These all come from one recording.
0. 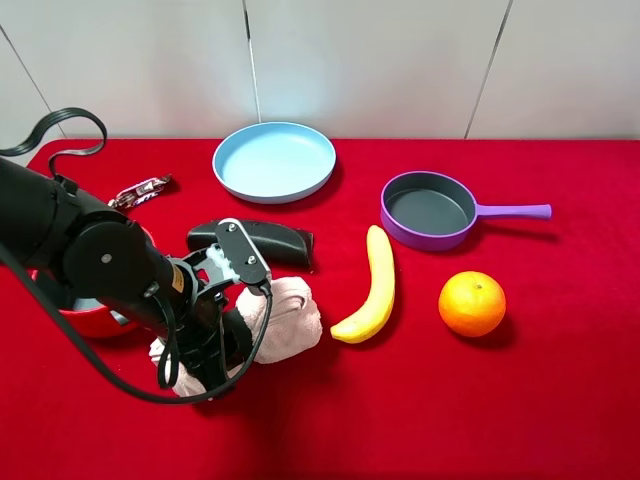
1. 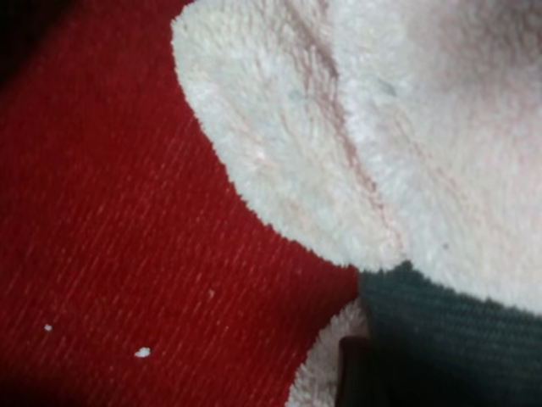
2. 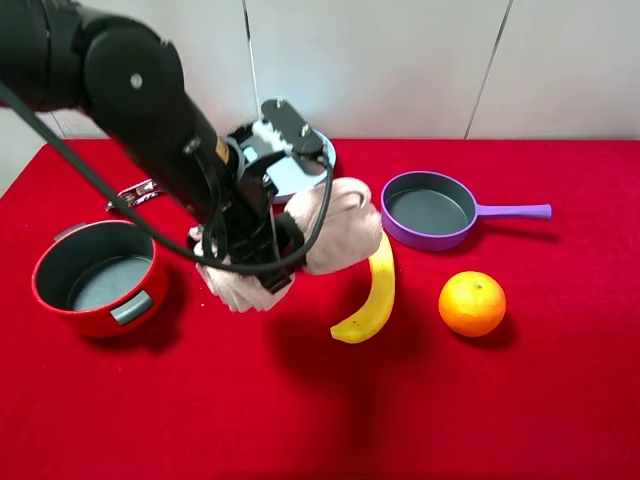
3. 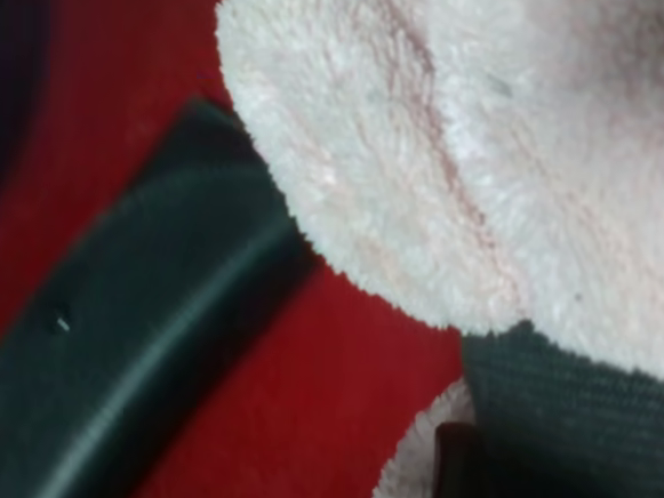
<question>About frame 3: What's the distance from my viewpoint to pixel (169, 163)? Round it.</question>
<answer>About 9 in.</answer>
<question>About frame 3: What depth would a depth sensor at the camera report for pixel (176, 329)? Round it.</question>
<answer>8 in or so.</answer>
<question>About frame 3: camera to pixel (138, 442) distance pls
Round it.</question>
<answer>Looks like 9 in.</answer>
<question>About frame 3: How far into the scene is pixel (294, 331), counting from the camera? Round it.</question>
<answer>Estimated at 10 in.</answer>
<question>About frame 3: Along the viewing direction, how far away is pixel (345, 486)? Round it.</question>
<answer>Roughly 10 in from the viewpoint.</answer>
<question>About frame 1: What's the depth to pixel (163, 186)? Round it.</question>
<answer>Roughly 5 in.</answer>
